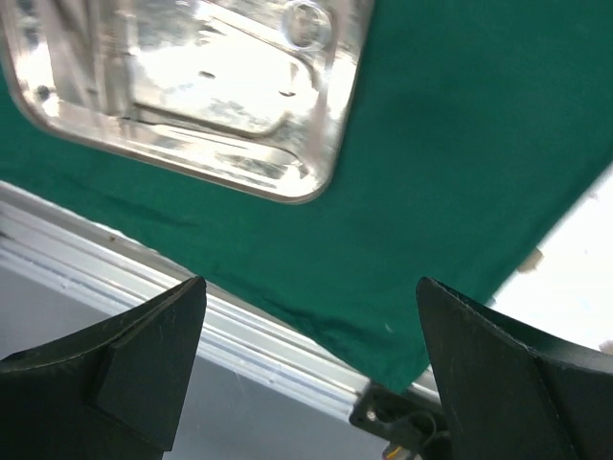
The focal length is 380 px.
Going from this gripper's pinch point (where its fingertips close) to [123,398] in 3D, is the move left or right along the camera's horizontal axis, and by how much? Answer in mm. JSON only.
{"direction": "left", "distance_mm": 41}

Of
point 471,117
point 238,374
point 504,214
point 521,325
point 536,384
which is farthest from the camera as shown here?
point 238,374

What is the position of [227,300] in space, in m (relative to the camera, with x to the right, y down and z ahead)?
(-0.080, 0.059, 0.347)

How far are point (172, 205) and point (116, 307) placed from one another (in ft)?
0.553

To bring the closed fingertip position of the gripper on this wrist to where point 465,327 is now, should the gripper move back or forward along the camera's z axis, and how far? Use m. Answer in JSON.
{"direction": "back", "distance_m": 0.050}

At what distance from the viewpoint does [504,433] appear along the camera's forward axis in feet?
0.261

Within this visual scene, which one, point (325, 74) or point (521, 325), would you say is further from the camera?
point (325, 74)

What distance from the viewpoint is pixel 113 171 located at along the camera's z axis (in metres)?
0.298

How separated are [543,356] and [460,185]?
181 millimetres

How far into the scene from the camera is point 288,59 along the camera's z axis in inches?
8.79

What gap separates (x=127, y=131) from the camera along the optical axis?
10.87 inches

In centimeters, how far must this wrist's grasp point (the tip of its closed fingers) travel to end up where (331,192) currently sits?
12.1

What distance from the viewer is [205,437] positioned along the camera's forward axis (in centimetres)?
48.2

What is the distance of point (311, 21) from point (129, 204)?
20.4 cm

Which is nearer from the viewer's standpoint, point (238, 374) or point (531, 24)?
point (531, 24)

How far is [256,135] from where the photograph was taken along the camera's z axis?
25.3 centimetres

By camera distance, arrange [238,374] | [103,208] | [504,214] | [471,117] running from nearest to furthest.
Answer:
[471,117] < [504,214] < [103,208] < [238,374]

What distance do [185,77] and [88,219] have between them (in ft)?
0.553

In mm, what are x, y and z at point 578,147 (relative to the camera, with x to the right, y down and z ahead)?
(146, -49, 206)

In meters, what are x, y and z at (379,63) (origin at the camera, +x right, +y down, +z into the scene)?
(0.037, -0.097, 0.212)

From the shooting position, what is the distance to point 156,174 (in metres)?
0.289

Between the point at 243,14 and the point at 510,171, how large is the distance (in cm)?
18.2

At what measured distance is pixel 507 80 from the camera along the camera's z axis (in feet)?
0.655

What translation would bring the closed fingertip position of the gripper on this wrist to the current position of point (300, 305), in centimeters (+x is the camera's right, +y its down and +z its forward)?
(-1.0, 4.0, 16.9)

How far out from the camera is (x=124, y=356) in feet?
0.275

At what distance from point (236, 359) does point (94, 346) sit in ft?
1.079

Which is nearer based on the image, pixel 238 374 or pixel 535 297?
pixel 535 297
